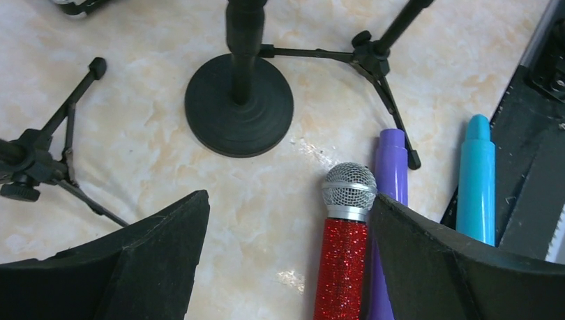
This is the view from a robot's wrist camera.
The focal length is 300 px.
depth offset the spot at <284, 202> relative to the spot at <116, 239> (cm) ... 21.1
proximity winner the spot at <85, 314> vs the red microphone seen at <342, 266> ... spot at <85, 314>
deeper of the spot at <421, 77> and the spot at <324, 221> ... spot at <421, 77>
